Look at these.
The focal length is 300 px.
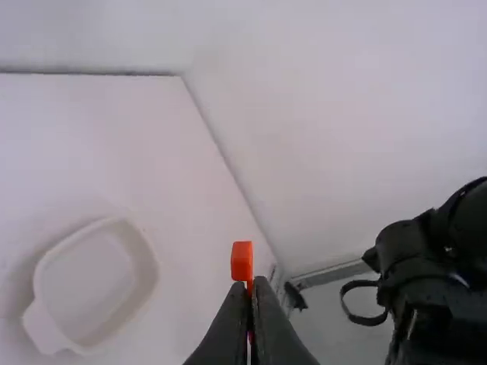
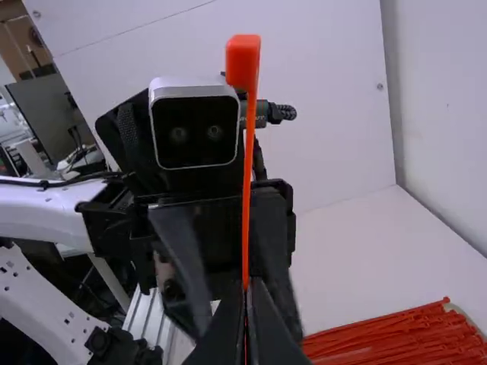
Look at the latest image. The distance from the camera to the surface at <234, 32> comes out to 68.7 cm.
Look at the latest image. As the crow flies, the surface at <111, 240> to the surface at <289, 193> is 16.8 cm.
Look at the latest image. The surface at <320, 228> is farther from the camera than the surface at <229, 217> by 65.0 cm.
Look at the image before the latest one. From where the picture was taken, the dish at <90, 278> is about 43.6 cm away.
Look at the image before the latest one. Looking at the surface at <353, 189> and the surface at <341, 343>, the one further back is the surface at <341, 343>.
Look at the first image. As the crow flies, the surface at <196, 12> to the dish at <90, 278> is 54.0 cm.
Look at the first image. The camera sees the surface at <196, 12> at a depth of 62.9 cm.
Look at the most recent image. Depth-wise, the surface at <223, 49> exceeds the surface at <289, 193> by 51.0 cm.
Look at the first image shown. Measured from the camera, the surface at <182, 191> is 72.5 cm away.
